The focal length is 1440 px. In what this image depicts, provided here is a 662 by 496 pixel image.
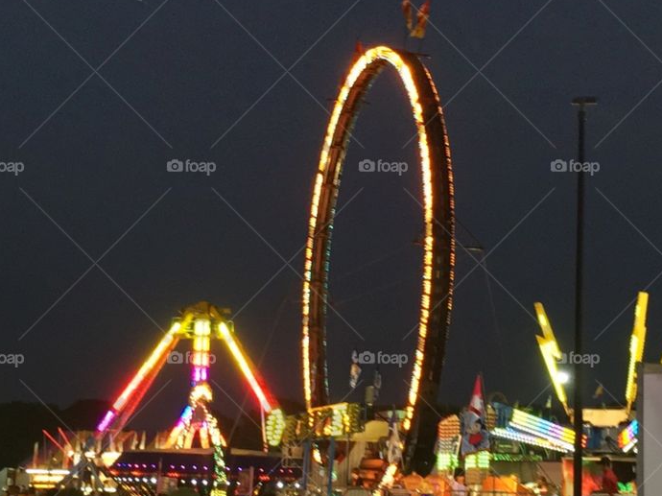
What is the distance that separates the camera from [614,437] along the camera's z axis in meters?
39.9

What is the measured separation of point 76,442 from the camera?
53.2m

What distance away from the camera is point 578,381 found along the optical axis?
79.3 feet

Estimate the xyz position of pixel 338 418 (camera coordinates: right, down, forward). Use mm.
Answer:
(191, 4494, 37958)

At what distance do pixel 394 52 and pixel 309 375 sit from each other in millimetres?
13011

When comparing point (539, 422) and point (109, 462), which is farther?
point (109, 462)

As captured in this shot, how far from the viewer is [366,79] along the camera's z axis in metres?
48.0

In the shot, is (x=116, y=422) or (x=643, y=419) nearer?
(x=643, y=419)

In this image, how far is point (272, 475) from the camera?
2117 inches

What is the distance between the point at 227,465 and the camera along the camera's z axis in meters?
64.9

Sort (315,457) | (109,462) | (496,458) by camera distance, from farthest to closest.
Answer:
1. (109,462)
2. (496,458)
3. (315,457)

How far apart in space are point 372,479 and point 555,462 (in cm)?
583

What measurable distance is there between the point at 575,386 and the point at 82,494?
690 inches

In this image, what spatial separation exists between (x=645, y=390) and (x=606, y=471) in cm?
1471

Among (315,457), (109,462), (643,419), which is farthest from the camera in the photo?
(109,462)

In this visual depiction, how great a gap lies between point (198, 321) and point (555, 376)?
19.5 meters

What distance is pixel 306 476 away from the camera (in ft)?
93.9

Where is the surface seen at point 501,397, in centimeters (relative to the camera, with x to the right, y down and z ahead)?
(501, 440, 4231)

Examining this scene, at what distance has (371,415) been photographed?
42881 mm

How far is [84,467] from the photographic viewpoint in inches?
1766

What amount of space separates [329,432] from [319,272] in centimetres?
1233

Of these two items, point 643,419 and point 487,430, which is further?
point 487,430

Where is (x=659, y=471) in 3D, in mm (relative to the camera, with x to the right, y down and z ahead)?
(2919, 1986, 12750)
